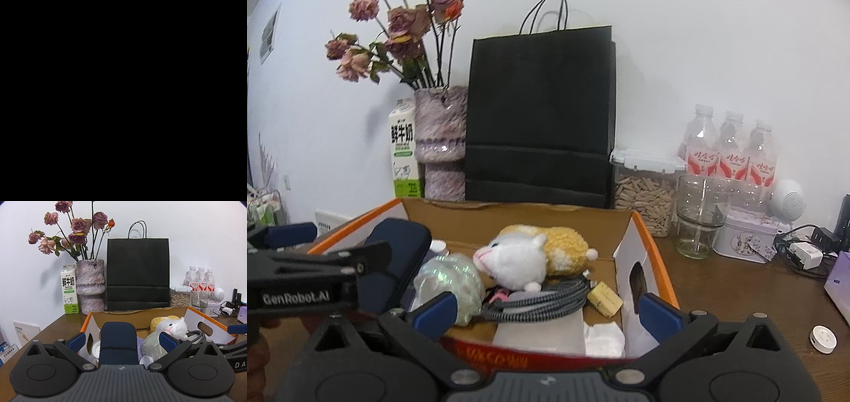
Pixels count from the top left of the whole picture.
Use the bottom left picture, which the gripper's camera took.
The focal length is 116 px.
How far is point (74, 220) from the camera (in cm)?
29.5
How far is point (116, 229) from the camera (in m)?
0.485
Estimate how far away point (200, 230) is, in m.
0.434
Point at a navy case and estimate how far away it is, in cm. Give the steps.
Position in the image: (118, 343)
Opposite edges: (99, 344), (137, 342)
Span in pixels = sqrt((137 - 99)^2 + (344 - 342)^2) = 38 px
True span: about 7.0 cm
Depth = focal length * true span / span in pixels = 116 * 7.0 / 38 = 21.4 cm
